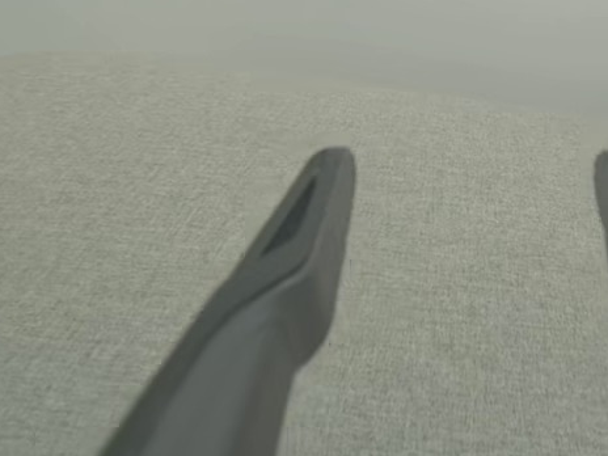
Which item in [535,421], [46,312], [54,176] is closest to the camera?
[535,421]

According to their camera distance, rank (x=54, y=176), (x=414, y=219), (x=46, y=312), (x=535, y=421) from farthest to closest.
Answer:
1. (x=54, y=176)
2. (x=414, y=219)
3. (x=46, y=312)
4. (x=535, y=421)

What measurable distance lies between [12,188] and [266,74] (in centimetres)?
16.3

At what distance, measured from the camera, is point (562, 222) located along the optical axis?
0.958ft

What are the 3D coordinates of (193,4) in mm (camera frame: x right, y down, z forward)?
(-122, -248, 747)

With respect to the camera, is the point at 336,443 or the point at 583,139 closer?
the point at 336,443

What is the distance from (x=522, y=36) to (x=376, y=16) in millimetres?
161

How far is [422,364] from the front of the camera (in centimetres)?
23.5

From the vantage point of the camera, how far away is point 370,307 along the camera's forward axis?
0.258 metres

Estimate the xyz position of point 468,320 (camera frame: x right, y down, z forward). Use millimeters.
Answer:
(62, 36, 249)

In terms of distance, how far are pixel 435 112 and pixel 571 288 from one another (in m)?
0.166

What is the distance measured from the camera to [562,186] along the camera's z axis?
12.47 inches

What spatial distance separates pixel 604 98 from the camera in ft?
2.173

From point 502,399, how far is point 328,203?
0.155m

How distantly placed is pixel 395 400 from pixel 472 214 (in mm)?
108

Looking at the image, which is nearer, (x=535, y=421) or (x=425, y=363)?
(x=535, y=421)

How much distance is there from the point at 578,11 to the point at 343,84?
0.348 meters

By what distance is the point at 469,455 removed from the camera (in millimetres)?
208

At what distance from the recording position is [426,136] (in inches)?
14.19

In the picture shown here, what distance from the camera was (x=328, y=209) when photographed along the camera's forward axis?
0.309ft

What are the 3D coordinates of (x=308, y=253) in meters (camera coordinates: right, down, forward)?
(0.001, 0.003, 0.086)

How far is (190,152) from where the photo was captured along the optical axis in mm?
350

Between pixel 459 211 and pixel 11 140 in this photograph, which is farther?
pixel 11 140
